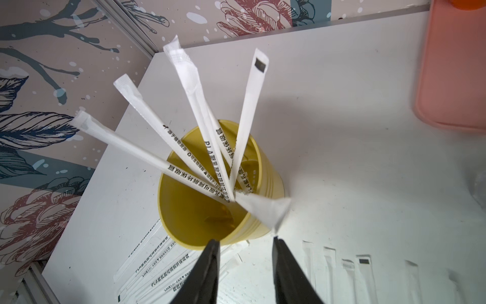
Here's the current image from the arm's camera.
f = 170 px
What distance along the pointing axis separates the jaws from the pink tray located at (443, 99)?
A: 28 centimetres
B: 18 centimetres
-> B: 18 centimetres
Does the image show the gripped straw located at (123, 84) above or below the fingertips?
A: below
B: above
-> B: above
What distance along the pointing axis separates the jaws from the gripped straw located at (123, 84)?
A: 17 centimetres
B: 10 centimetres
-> B: 10 centimetres
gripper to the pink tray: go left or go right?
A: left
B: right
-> B: right
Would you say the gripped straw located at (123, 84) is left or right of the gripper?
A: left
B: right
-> A: left
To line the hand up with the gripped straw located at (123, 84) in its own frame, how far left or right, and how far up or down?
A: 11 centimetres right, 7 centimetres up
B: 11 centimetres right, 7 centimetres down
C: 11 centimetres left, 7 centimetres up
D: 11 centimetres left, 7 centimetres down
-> C: 11 centimetres left, 7 centimetres up
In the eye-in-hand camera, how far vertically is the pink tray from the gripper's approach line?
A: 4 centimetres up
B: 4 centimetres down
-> A: 4 centimetres up
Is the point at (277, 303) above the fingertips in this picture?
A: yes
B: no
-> B: no
